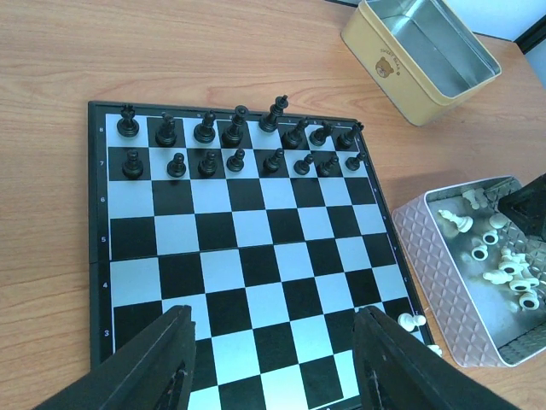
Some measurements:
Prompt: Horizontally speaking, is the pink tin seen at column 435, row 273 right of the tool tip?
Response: yes

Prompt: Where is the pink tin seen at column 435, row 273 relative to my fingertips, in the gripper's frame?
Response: right: 0.159 m / down: 0.126 m / forward: 0.199 m

